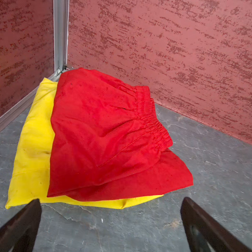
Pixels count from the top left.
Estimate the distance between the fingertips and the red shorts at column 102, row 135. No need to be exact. 195mm
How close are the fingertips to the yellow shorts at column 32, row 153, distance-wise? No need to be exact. 216mm
